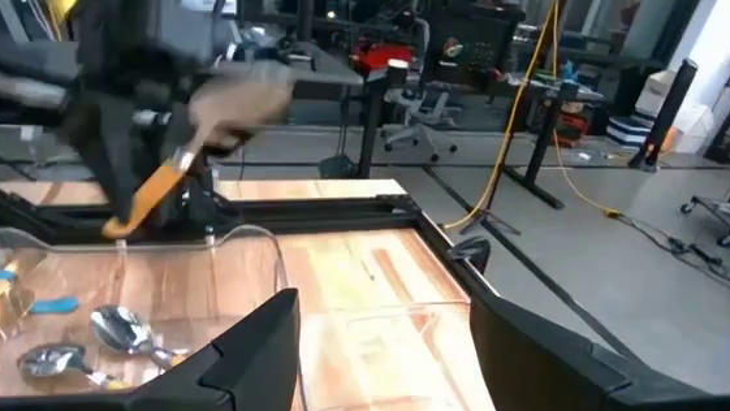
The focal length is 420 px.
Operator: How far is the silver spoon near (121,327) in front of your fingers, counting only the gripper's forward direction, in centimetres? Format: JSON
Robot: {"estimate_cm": 24.4}
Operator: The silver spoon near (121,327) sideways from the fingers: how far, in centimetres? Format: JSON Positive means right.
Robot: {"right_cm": -23.5}
